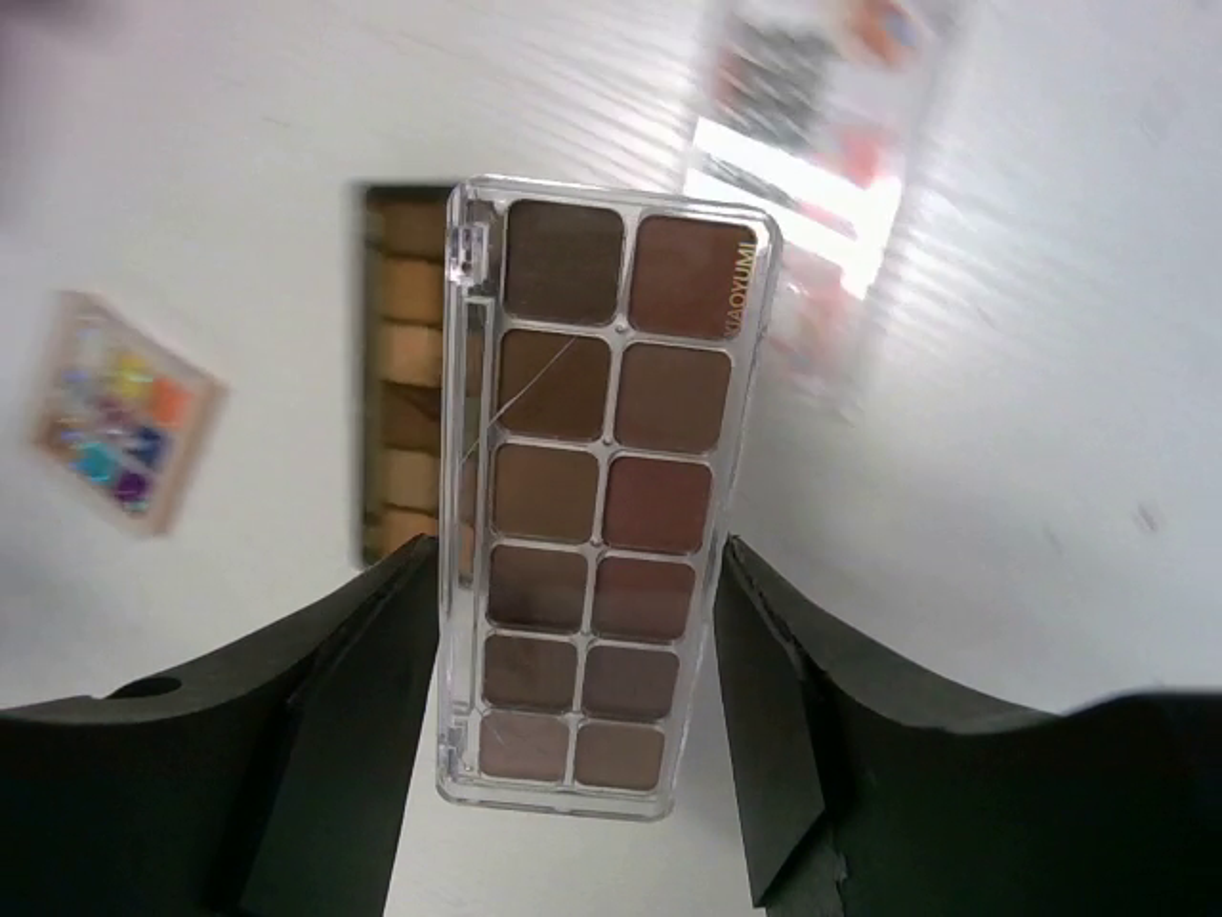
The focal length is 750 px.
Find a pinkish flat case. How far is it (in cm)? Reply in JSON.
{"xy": [594, 497], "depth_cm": 13.4}
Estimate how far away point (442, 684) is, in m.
0.153
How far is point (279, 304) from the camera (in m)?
0.262
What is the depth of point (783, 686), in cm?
8.8
